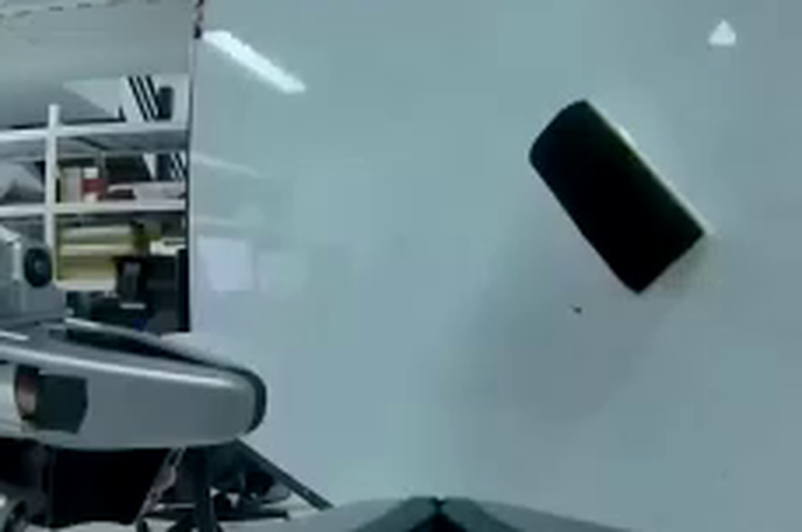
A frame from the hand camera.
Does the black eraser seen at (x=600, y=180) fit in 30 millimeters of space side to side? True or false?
false
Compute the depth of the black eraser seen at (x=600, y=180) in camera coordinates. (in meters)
0.329 meters
